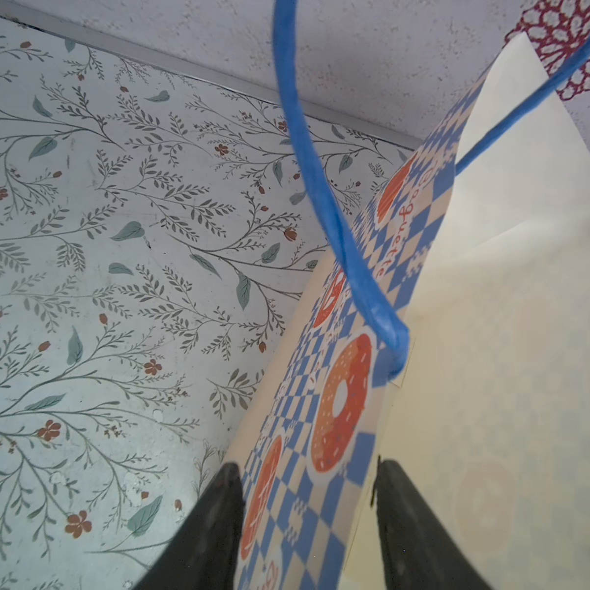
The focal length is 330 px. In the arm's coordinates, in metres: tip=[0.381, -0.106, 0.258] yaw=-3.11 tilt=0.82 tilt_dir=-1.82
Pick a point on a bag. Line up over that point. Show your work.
Bag: at (556, 431)
Where the gripper would land: (311, 483)
Gap right in the picture ≈ 0.156 m
Gap up in the picture ≈ 0.006 m
Picture right, in the arm's axes = (cos(yaw), sin(yaw)) = (cos(-3.11), sin(-3.11)) = (-1.000, -0.032)
Picture up, in the arm's axes = (-sin(yaw), cos(yaw)) = (0.032, -1.000)
Move = gap right × picture right + gap up × picture up = 0.156 × (-1.000, -0.032) + 0.006 × (0.032, -1.000) = (-0.156, -0.011) m
New position = tip + move = (0.381, -0.106) + (-0.156, -0.011) = (0.225, -0.117) m
Length of the move = √((-0.156)² + (-0.011)²) = 0.156 m
Lined up before moving (within 0.02 m)? 0.156 ≥ 0.02, so no
